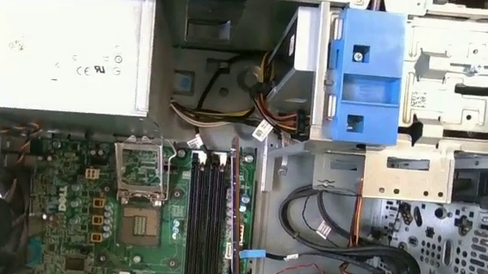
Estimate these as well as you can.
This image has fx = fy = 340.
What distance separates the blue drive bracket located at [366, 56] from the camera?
I'd say 21.3 centimeters.
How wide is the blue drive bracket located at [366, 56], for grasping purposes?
About 4.5 centimeters, judging by the image.
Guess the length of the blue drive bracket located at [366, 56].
It comes to about 8.1 centimeters.
